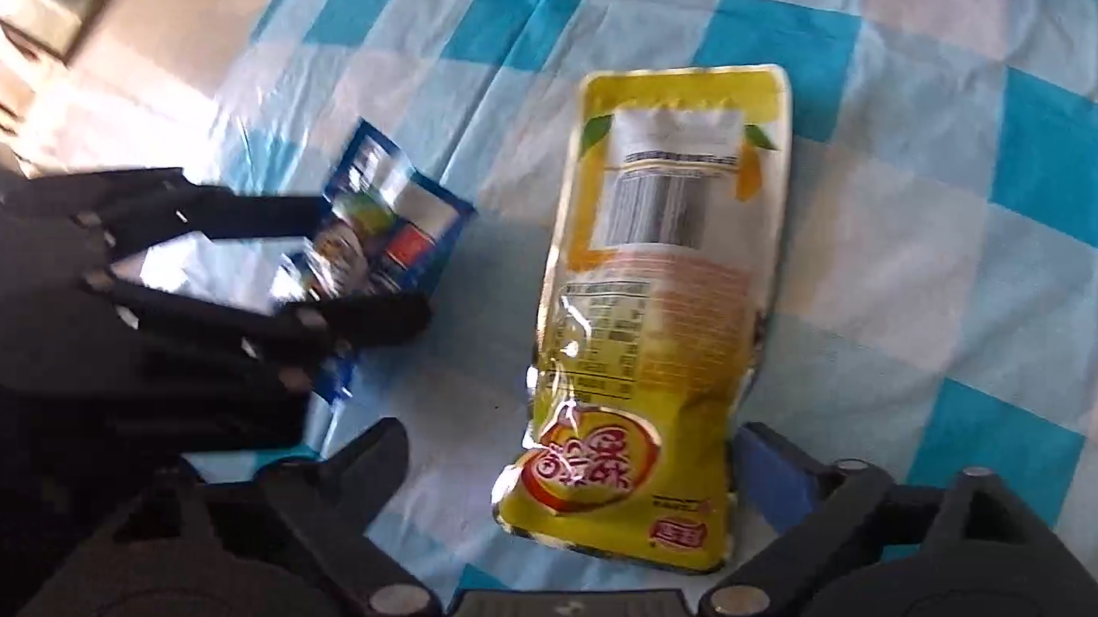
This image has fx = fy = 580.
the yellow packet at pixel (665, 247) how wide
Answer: 7 cm
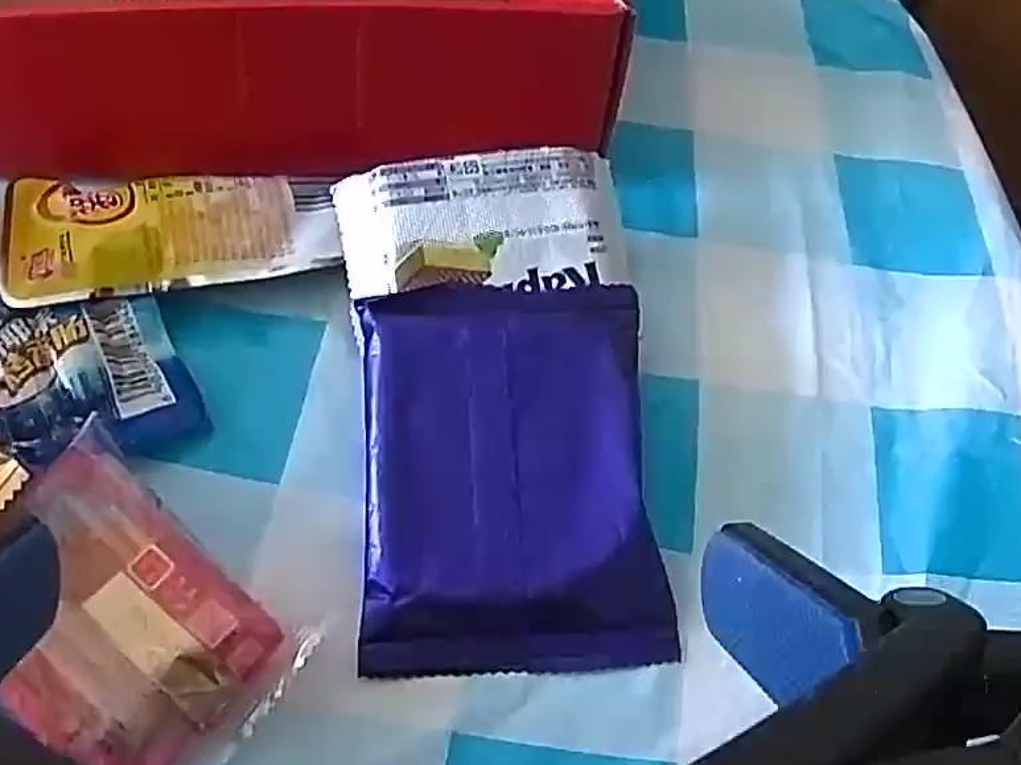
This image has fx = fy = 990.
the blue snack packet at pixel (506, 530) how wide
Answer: 7 cm
